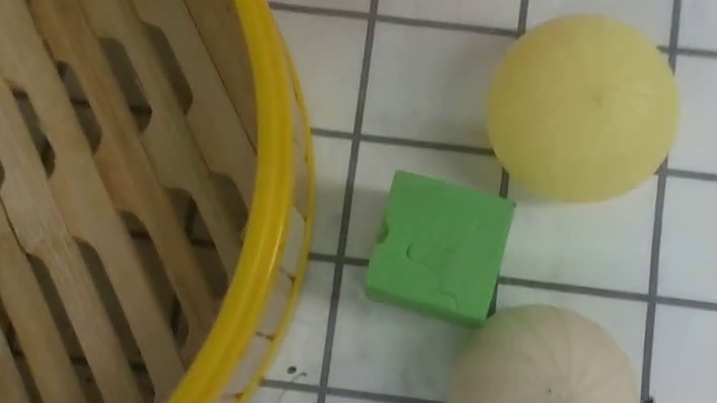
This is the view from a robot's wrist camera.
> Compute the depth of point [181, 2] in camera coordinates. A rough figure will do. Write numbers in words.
Two hundred sixty-nine millimetres.
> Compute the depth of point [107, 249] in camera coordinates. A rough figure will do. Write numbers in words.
Two hundred fifty-four millimetres.
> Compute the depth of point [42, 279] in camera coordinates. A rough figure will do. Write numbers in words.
Two hundred fifty-eight millimetres.
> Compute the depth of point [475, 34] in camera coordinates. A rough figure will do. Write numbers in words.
Two hundred eighty-nine millimetres.
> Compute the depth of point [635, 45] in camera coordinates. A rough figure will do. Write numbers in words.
Two hundred fifty millimetres.
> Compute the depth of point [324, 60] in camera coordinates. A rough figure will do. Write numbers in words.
Two hundred ninety-one millimetres.
